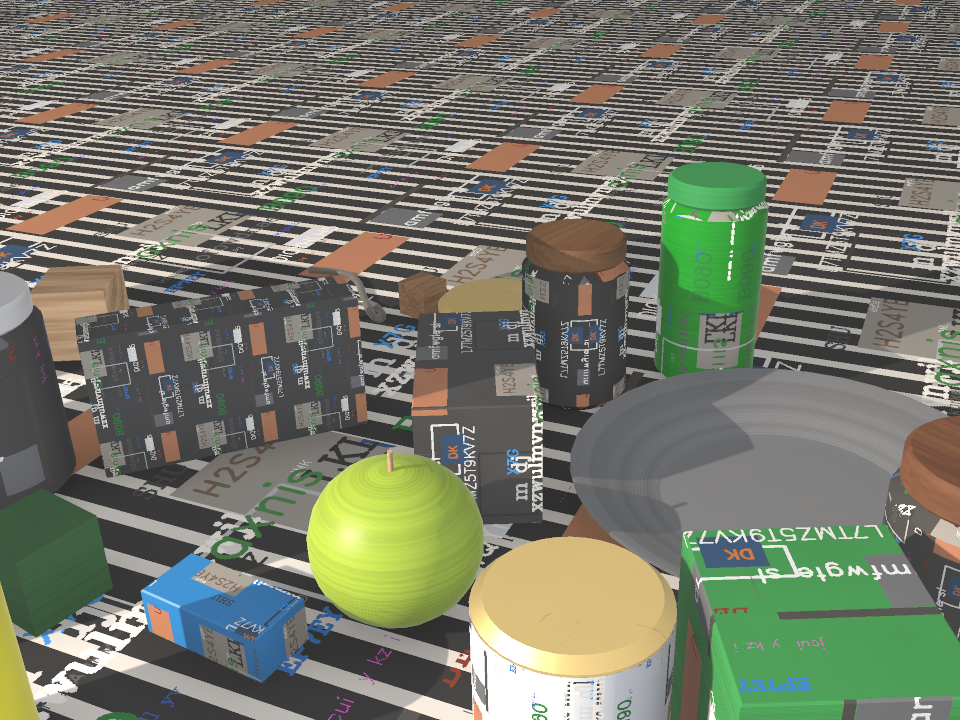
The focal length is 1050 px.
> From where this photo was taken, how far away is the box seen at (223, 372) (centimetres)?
62.4 cm.
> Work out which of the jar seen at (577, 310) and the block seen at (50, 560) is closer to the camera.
The block.
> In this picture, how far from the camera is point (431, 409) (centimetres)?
54.1 cm.
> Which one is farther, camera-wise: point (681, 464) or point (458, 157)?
Point (458, 157).
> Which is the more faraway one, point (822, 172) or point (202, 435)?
Point (822, 172).
